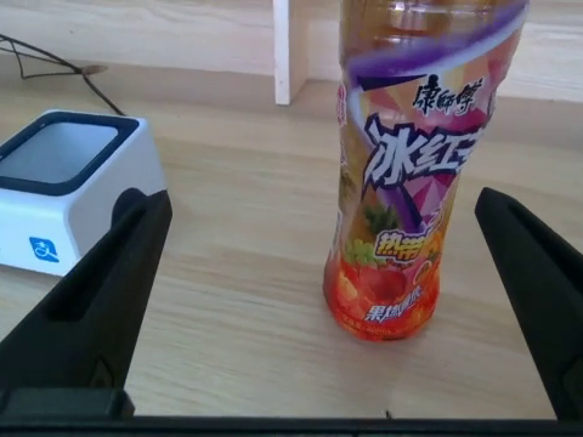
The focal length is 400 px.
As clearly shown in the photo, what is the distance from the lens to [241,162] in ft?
1.25

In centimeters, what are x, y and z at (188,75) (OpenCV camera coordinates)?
(-14.6, -20.5, 57.9)

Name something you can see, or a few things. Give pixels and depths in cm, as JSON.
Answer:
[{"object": "white scanner", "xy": [50, 188], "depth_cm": 24.1}, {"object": "purple-capped tea bottle", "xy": [414, 170], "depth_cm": 14.9}]

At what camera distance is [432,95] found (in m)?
0.13

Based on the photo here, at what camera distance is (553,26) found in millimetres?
435

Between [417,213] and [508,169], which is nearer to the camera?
[417,213]

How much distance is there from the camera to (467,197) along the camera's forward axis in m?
0.33

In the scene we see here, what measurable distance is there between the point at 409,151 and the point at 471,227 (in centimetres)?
18.3

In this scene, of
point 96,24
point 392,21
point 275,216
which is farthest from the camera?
point 96,24

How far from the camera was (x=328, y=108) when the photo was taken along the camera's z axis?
0.47 meters

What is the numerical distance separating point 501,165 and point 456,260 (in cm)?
15.2

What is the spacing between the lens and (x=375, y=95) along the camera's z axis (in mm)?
136

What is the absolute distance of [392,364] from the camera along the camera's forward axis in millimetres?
209

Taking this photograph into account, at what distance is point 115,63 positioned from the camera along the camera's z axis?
24.83 inches

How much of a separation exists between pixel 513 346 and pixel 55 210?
26.5 cm

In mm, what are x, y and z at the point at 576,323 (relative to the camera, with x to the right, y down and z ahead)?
(58, 21, 80)

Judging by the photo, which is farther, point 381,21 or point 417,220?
point 417,220

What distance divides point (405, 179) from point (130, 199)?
0.20 meters
